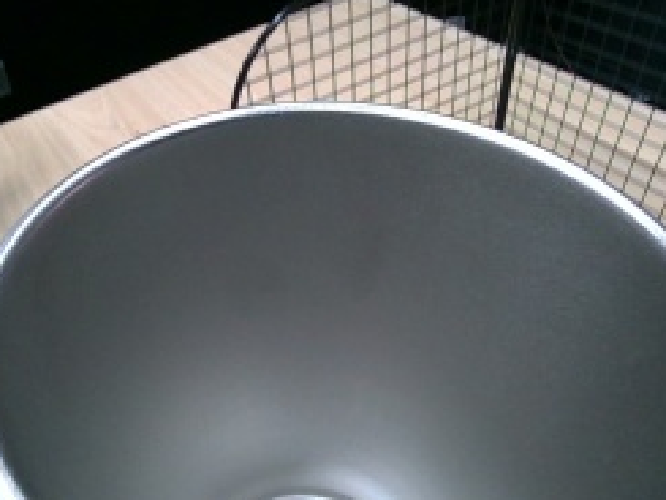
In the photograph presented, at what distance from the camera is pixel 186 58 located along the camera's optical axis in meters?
0.608

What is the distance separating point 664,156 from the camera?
1.442 ft

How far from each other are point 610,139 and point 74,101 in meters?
0.472

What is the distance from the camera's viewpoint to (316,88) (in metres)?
0.539

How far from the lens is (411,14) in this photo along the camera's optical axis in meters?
0.646

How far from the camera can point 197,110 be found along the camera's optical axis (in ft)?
1.751

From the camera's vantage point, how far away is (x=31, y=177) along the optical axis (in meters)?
0.472

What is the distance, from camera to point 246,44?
0.616 meters

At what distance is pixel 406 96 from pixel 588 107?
0.460ft

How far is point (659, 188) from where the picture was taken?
41.8cm

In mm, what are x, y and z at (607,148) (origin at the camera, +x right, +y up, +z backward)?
(194, 73, -451)

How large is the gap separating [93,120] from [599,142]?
42.4 cm

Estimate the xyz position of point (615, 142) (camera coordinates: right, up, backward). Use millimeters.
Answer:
(198, 76, -447)

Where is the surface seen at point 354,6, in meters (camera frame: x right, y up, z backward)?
(0.022, 0.268, -0.659)

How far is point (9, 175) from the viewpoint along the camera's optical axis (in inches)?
18.74
